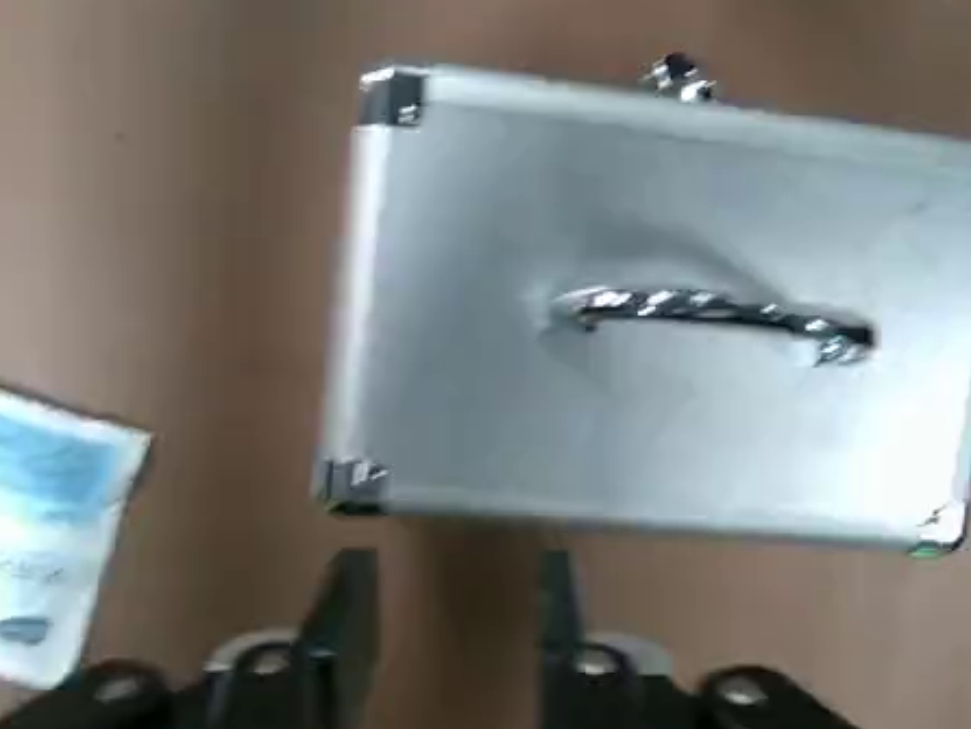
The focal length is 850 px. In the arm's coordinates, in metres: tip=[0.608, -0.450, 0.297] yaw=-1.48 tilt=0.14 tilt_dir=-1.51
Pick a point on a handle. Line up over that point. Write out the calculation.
Handle: pixel (843, 340)
Where the gripper would land: (428, 416)
Error right in the image: about 0.145 m
Error up in the image: about 0.023 m
Image right, in the arm's axes = (cos(yaw), sin(yaw)) = (cos(-1.48), sin(-1.48)) = (0.091, -0.996)
Image up, in the arm's axes = (-sin(yaw), cos(yaw)) = (0.996, 0.091)
Move = error right * image right + error up * image up = 0.145 * (0.091, -0.996) + 0.023 * (0.996, 0.091) = (0.036, -0.142) m
New position = tip + move = (0.608, -0.450) + (0.036, -0.142) = (0.644, -0.592) m
Distance to move = sqrt(0.036^2 + (-0.142)^2) = 0.146 m
Already lined up (within 0.02 m)? 0.146 >= 0.02, so no
